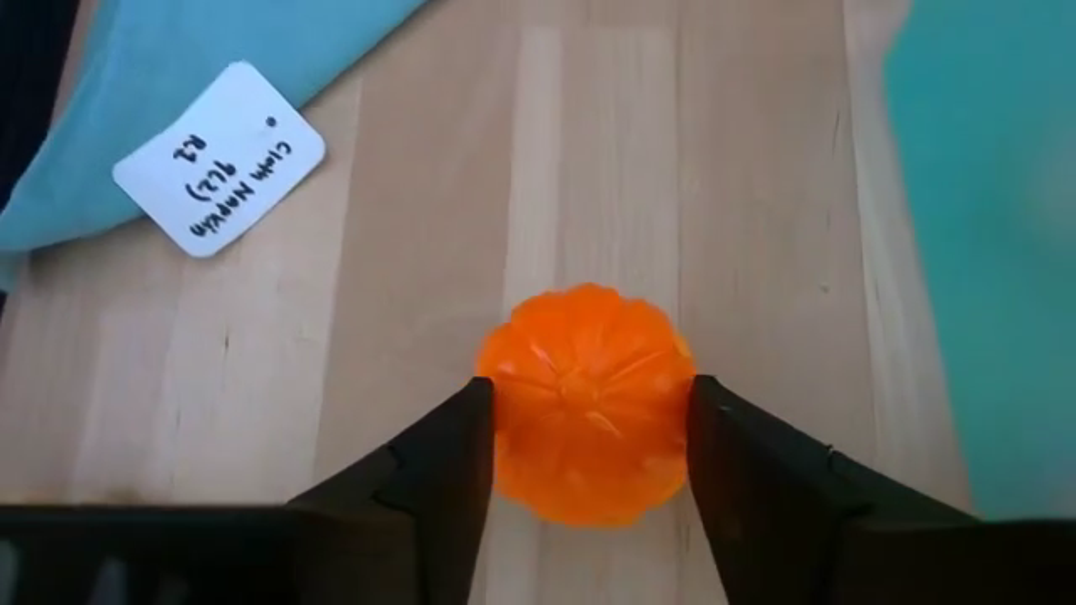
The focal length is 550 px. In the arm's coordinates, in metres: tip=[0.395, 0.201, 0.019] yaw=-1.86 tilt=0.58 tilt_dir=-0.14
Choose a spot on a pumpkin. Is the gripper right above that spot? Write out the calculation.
Pumpkin: at (589, 367)
Going straight down, the gripper lands at: (593, 403)
Error right in the image: about 0.000 m
Error up in the image: about 0.007 m
Image right, in the arm's axes = (cos(yaw), sin(yaw)) = (cos(-1.86), sin(-1.86)) = (-0.285, -0.958)
Image up, in the arm's axes = (-sin(yaw), cos(yaw)) = (0.958, -0.285)
Move = error right * image right + error up * image up = 0.000 * (-0.285, -0.958) + 0.007 * (0.958, -0.285) = (0.007, -0.002) m
Goal = tip + move = (0.395, 0.201) + (0.007, -0.002) = (0.402, 0.199) m
Distance to move = sqrt(0.007^2 + (-0.002)^2) = 0.007 m
Lined up (within 0.02 m)? 0.007 < 0.02, so yes
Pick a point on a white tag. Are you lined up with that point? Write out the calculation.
White tag: at (207, 177)
Going straight down, the gripper lands at: (593, 403)
Error right in the image: about -0.107 m
Error up in the image: about 0.064 m
Image right, in the arm's axes = (cos(yaw), sin(yaw)) = (cos(-1.86), sin(-1.86)) = (-0.285, -0.958)
Image up, in the arm's axes = (-sin(yaw), cos(yaw)) = (0.958, -0.285)
Move = error right * image right + error up * image up = -0.107 * (-0.285, -0.958) + 0.064 * (0.958, -0.285) = (0.092, 0.084) m
Goal = tip + move = (0.395, 0.201) + (0.092, 0.084) = (0.487, 0.285) m
Distance to move = sqrt(0.092^2 + 0.084^2) = 0.125 m
Lined up (within 0.02 m)? 0.125 >= 0.02, so no
